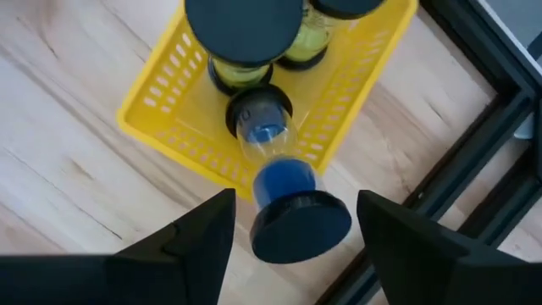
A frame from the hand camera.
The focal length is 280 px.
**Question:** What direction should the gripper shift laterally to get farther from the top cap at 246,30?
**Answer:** Right.

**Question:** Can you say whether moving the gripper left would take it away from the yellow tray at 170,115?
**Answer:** Nope.

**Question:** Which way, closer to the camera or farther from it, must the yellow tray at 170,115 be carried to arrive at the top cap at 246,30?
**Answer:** Closer.

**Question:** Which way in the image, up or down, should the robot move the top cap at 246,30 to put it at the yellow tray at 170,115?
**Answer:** Down.

